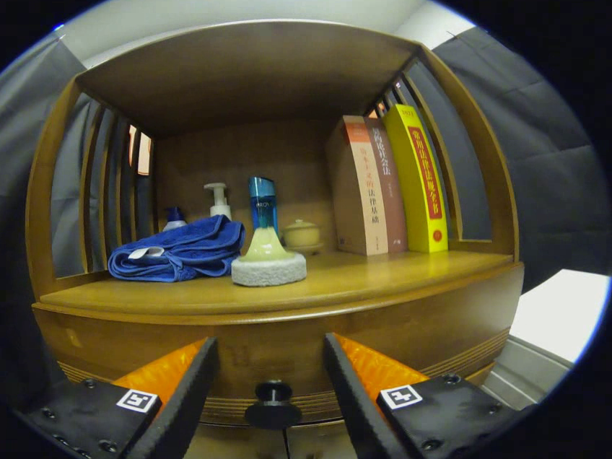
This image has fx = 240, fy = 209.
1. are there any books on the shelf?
yes, on the right side
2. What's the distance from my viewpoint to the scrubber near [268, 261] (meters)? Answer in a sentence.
The scrubber near [268, 261] sits about 0.232 metres away.
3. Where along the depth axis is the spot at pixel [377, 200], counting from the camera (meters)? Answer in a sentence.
The camera is 0.386 metres from the spot at pixel [377, 200].
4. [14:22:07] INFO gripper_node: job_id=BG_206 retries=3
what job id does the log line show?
BG_206
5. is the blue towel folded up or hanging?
folded up
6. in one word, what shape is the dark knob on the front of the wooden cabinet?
round
